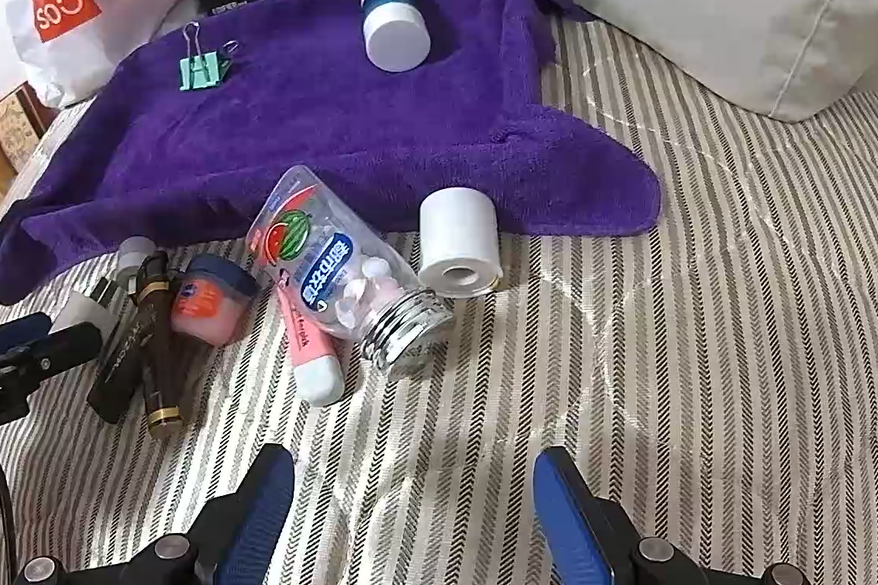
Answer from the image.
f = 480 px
Query: Does the white cylinder at <458, 218> appear to the left or to the right of the purple towel at <173, 166> in the frame?
Result: right
Query: Can you confirm whether the white cylinder at <458, 218> is narrower than 0.4 inches? True or false?
Result: false
Query: If the purple towel at <173, 166> were pushed to the white cylinder at <458, 218>, would it move closer to the viewer or farther from the viewer?
Result: closer
